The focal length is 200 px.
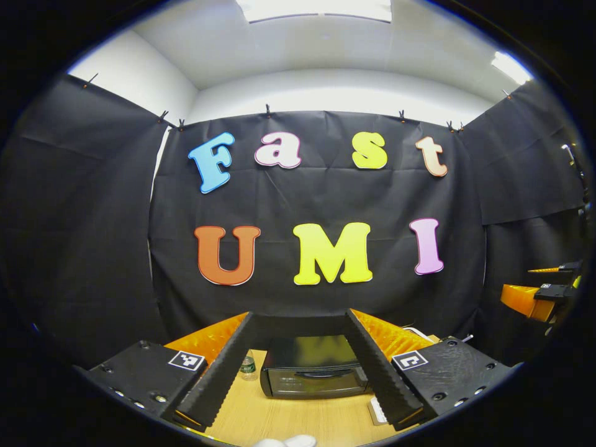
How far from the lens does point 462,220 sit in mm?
742

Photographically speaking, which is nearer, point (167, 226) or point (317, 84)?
point (167, 226)

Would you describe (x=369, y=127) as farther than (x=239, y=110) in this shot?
No

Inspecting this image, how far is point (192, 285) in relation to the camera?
0.75 meters

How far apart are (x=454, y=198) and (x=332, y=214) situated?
0.66 metres

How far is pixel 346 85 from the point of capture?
1.03m

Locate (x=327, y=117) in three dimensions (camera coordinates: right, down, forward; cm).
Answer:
(15.1, -63.4, 89.9)

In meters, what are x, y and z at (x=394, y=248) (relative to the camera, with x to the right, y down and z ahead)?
(0.428, 0.125, 0.798)

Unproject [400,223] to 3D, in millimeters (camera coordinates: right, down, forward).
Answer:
(470, -1, 822)

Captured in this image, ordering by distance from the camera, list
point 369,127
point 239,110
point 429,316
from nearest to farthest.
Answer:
point 429,316 < point 369,127 < point 239,110

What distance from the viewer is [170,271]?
0.74 metres

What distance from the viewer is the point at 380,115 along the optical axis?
2.989ft

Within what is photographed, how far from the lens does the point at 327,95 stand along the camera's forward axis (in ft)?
3.32

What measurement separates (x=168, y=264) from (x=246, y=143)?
2.434 ft

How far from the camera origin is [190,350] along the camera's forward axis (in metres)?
0.07

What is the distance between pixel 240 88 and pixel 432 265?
1752 mm

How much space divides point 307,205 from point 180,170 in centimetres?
67.1

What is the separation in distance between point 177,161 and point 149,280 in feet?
2.23

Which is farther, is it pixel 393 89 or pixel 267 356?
pixel 393 89

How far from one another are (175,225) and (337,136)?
0.90 meters

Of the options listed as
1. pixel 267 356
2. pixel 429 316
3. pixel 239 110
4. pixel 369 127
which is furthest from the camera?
pixel 239 110

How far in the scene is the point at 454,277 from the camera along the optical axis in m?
0.71

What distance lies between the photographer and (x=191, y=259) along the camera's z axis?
77.0cm
